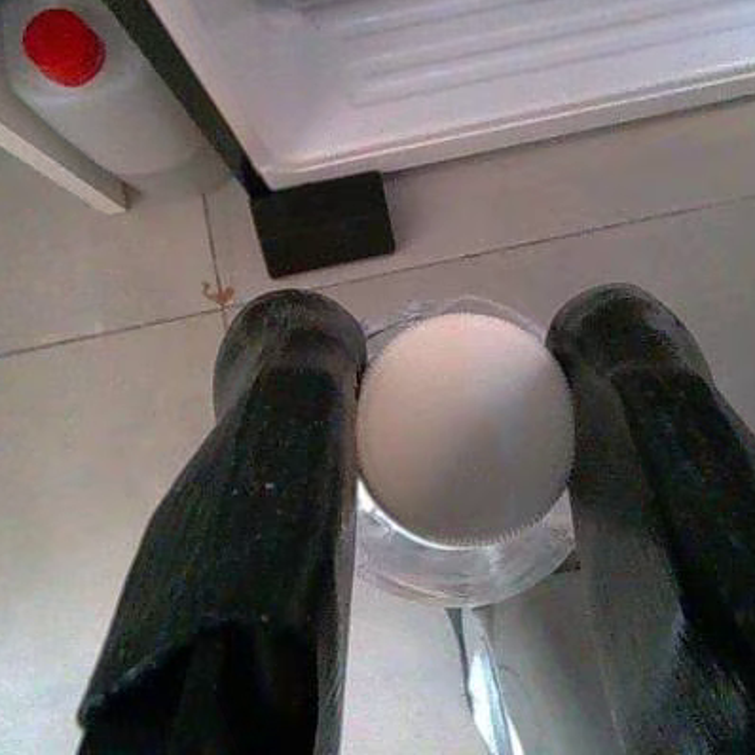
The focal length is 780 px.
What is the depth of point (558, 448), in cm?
8.9
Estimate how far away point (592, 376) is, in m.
0.084
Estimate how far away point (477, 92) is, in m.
0.582
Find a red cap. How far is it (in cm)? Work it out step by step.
Location: (78, 61)
Endpoints: (41, 70), (88, 23)
Apparent span = √((88 − 41)² + (70 − 23)²) = 66 px
True span ≈ 3.8 cm
Distance from the camera = focal length × true span / apparent span = 780 × 3.8 / 66 = 44.9 cm
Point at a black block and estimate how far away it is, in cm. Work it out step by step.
Location: (325, 220)
Endpoints: (258, 237), (388, 210)
Apparent span = √((388 − 258)² + (237 − 210)²) = 133 px
True span ≈ 10.8 cm
Distance from the camera = focal length × true span / apparent span = 780 × 10.8 / 133 = 63.3 cm
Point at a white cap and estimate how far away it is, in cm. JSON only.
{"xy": [465, 427], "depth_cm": 8.9}
